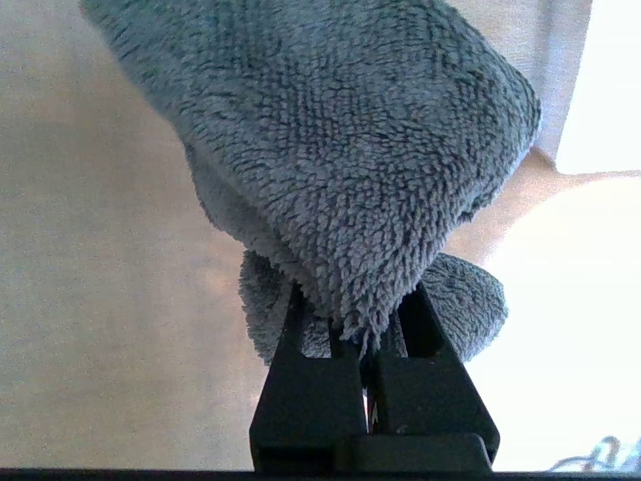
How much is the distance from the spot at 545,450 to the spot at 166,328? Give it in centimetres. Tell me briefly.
The 3D distance between the spot at 545,450 and the spot at 166,328 comes to 65.9 centimetres.

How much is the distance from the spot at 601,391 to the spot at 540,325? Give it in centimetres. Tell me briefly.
The 3D distance between the spot at 601,391 and the spot at 540,325 comes to 29.0 centimetres.

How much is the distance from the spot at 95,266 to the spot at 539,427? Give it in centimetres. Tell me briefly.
The 3D distance between the spot at 95,266 and the spot at 539,427 comes to 65.6 centimetres.

